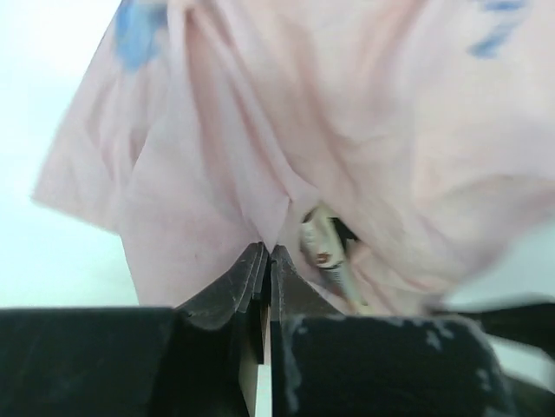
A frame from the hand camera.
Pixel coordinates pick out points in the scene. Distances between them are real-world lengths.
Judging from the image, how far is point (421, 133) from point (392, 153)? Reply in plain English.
approx 22mm
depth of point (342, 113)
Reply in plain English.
Its depth is about 193mm.
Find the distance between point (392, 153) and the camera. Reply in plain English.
Somewhere near 201mm.
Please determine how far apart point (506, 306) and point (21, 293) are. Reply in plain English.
approx 366mm
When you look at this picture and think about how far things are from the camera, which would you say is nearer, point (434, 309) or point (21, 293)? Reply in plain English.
Point (434, 309) sits closer.
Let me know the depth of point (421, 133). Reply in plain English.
Approximately 203mm.
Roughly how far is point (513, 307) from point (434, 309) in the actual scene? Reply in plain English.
About 47mm apart.
